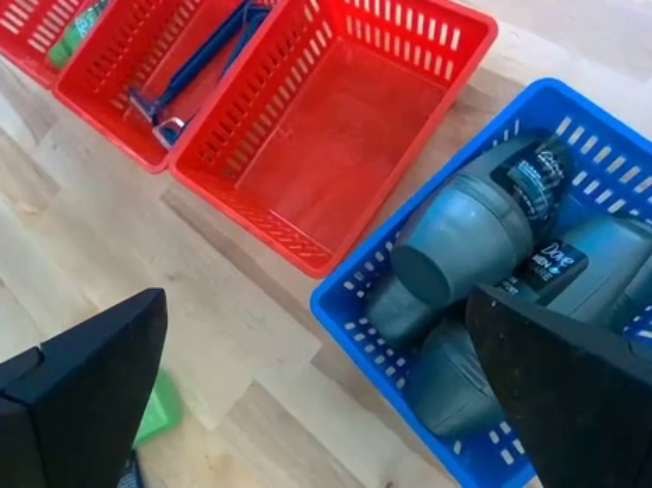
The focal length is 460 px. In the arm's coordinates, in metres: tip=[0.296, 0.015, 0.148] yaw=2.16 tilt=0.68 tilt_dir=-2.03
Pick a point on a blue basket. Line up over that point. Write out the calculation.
Blue basket: at (631, 180)
Going straight down, the gripper lands at: (397, 323)
Gap right in the picture ≈ 0.105 m
Gap up in the picture ≈ 0.062 m
Picture right, in the arm's axes = (cos(yaw), sin(yaw)) = (cos(2.16), sin(2.16)) = (-0.556, 0.831)
Picture up, in the arm's axes = (-sin(yaw), cos(yaw)) = (-0.831, -0.556)
Move = gap right × picture right + gap up × picture up = 0.105 × (-0.556, 0.831) + 0.062 × (-0.831, -0.556) = (-0.110, 0.053) m
Goal = tip + move = (0.296, 0.015) + (-0.110, 0.053) = (0.186, 0.068) m
Distance to move = √((-0.110)² + 0.053²) = 0.122 m
Lined up before the move (within 0.02 m)? 0.122 ≥ 0.02, so no
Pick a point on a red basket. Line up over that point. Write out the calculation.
Red basket: at (303, 140)
Going straight down, the gripper lands at: (397, 323)
Gap right in the picture ≈ -0.058 m
Gap up in the picture ≈ 0.118 m
Picture right, in the arm's axes = (cos(yaw), sin(yaw)) = (cos(2.16), sin(2.16)) = (-0.556, 0.831)
Picture up, in the arm's axes = (-sin(yaw), cos(yaw)) = (-0.831, -0.556)
Move = gap right × picture right + gap up × picture up = -0.058 × (-0.556, 0.831) + 0.118 × (-0.831, -0.556) = (-0.066, -0.114) m
Goal = tip + move = (0.296, 0.015) + (-0.066, -0.114) = (0.230, -0.099) m
Distance to move = √((-0.066)² + (-0.114)²) = 0.132 m
Lined up before the move (within 0.02 m)? 0.132 ≥ 0.02, so no
